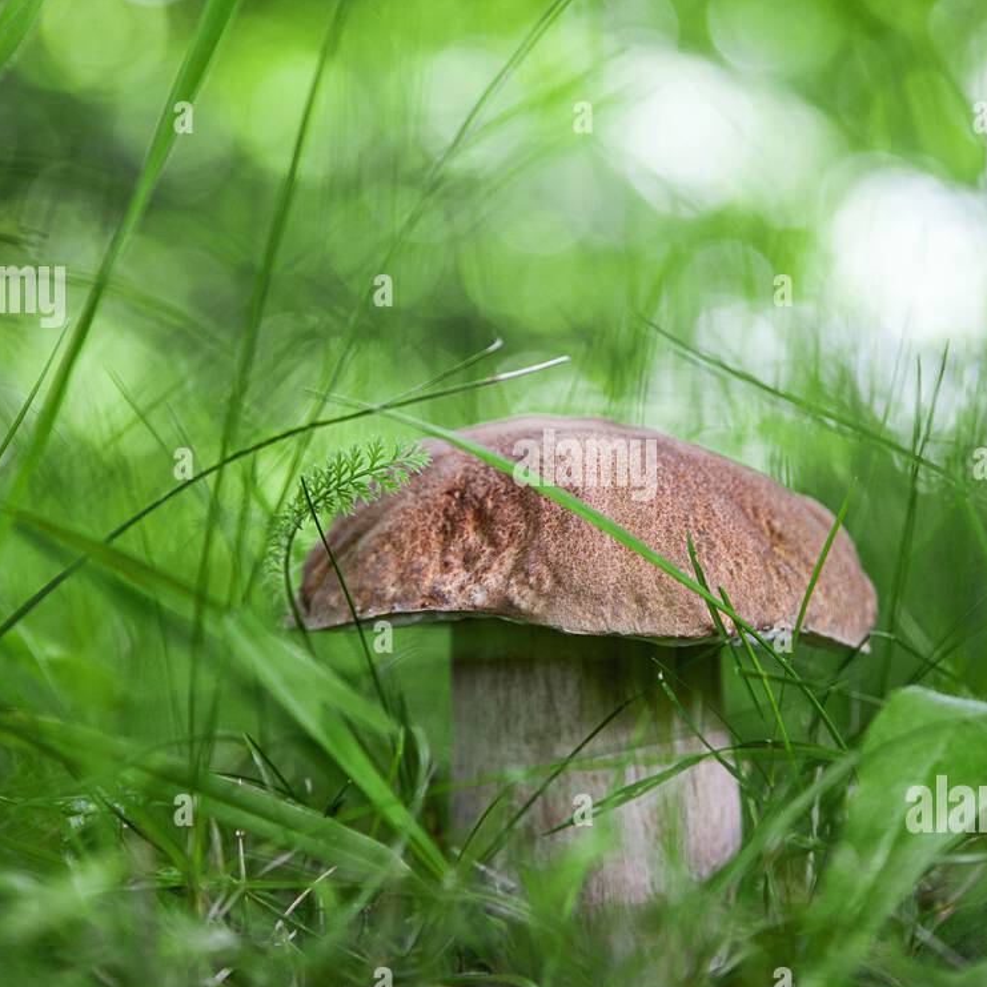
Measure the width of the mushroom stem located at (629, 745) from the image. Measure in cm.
5.1 centimeters
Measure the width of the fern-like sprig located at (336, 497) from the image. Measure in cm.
1.1 centimeters
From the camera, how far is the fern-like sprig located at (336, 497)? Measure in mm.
252 millimeters
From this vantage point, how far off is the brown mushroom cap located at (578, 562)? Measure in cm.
24.0 centimeters
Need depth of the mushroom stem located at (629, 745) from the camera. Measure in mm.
266 millimeters
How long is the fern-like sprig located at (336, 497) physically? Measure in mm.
37 millimeters
